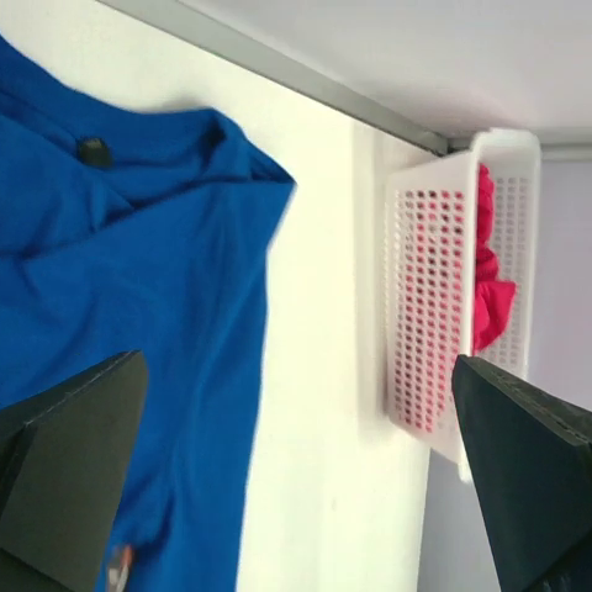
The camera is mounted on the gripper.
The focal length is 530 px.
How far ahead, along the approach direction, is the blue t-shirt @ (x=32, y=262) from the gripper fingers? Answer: roughly 0.088 m
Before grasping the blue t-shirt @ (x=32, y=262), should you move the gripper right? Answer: no
